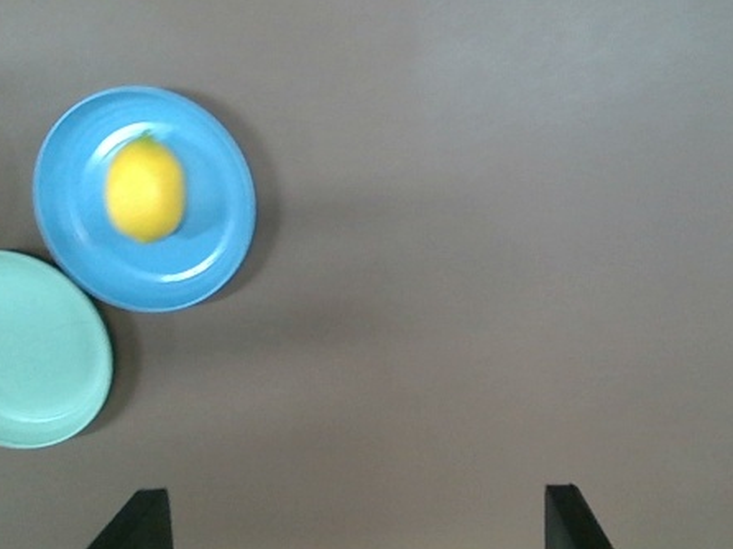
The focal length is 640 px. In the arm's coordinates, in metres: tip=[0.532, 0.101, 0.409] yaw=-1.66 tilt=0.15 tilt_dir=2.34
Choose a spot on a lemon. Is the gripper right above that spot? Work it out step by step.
Lemon: pixel (143, 178)
Spot straight below the gripper: (429, 225)
Gap right in the image: about -0.225 m
Gap up in the image: about 0.050 m
Image right, in the arm's axes = (cos(yaw), sin(yaw)) = (cos(-1.66), sin(-1.66)) = (-0.089, -0.996)
Image up, in the arm's axes = (-sin(yaw), cos(yaw)) = (0.996, -0.089)
Move = gap right * image right + gap up * image up = -0.225 * (-0.089, -0.996) + 0.050 * (0.996, -0.089) = (0.070, 0.220) m
New position = tip + move = (0.532, 0.101) + (0.070, 0.220) = (0.602, 0.321) m
Length of the move = sqrt(0.070^2 + 0.220^2) = 0.231 m
Lined up (within 0.02 m)? 0.231 >= 0.02, so no
